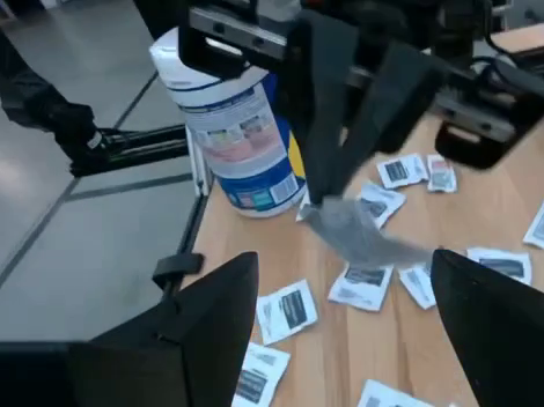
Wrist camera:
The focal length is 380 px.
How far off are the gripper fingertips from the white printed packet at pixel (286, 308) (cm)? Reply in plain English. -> The distance from the fingertips to the white printed packet at pixel (286, 308) is 26.2 cm.
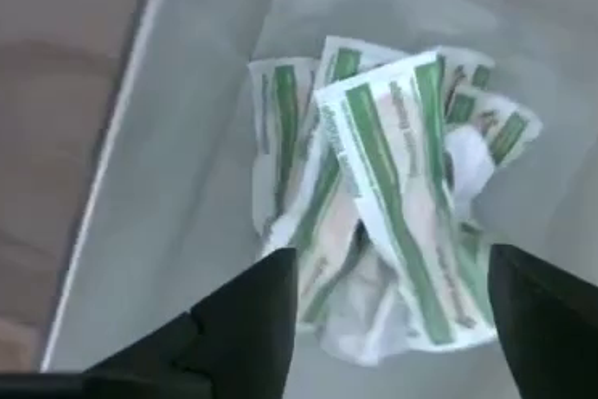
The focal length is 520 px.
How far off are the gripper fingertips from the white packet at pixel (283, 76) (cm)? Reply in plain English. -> The distance from the fingertips to the white packet at pixel (283, 76) is 8.9 cm.
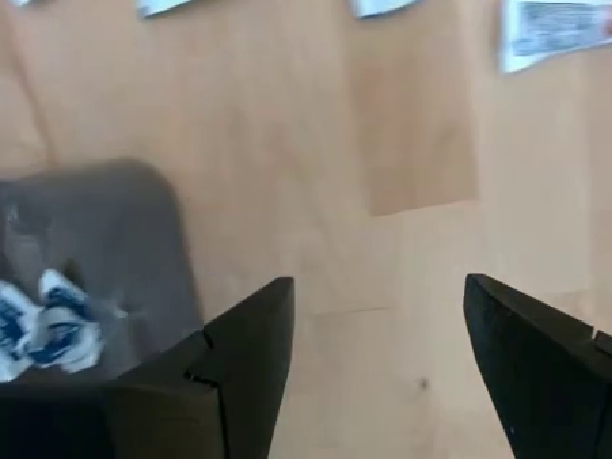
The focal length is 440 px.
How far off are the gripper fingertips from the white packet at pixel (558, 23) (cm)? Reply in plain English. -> The distance from the fingertips to the white packet at pixel (558, 23) is 13.3 cm.
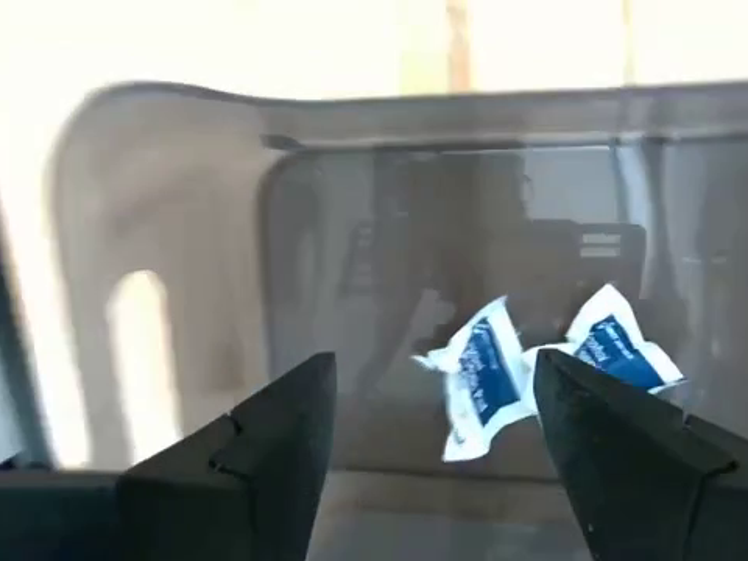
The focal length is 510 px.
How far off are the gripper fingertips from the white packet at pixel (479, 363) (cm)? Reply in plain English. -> The distance from the fingertips to the white packet at pixel (479, 363) is 5.4 cm.
